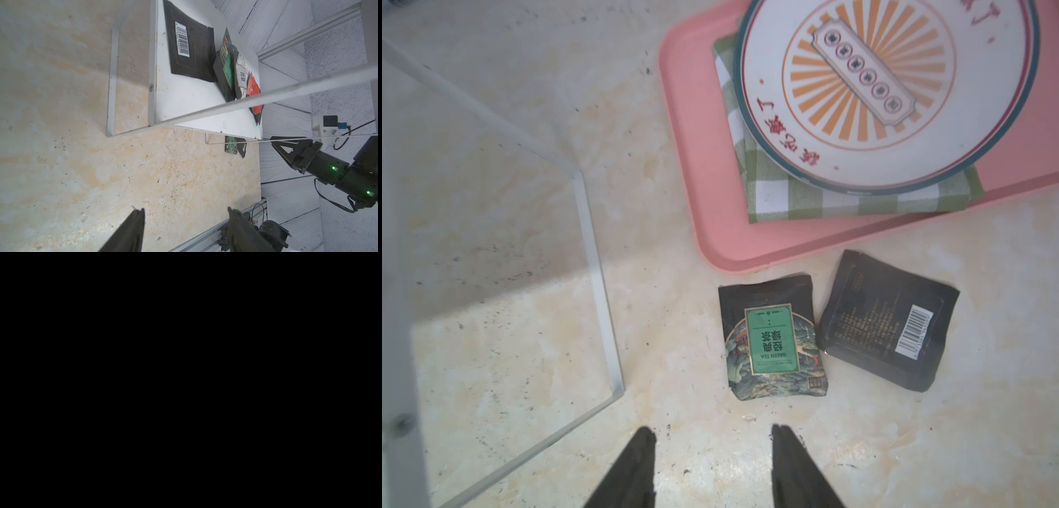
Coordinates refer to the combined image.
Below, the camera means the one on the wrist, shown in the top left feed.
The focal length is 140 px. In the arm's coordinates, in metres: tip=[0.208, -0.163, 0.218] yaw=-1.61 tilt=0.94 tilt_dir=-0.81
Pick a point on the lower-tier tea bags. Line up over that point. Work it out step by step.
Lower-tier tea bags: pixel (192, 54)
Spot straight below the gripper: (99, 178)
Gap right in the image ~ 0.053 m
Gap up in the image ~ 0.153 m
Image right, in the arm's axes = (cos(yaw), sin(yaw)) = (cos(-1.61), sin(-1.61)) = (-0.039, -0.999)
Image up, in the arm's axes = (-sin(yaw), cos(yaw)) = (0.999, -0.039)
Move = gap right * image right + gap up * image up = 0.053 * (-0.039, -0.999) + 0.153 * (0.999, -0.039) = (0.151, -0.059) m
Goal = tip + move = (0.208, -0.163) + (0.151, -0.059) = (0.359, -0.222) m
Distance to move = sqrt(0.151**2 + (-0.059)**2) = 0.162 m
Lined up to begin with (within 0.02 m)? 0.162 >= 0.02, so no
